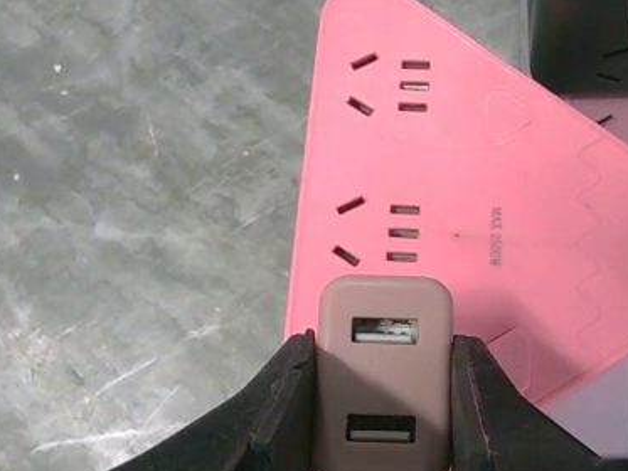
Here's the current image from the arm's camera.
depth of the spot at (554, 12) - 183 mm
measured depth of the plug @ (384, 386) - 133 mm
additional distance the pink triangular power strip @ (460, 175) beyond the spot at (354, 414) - 55 mm
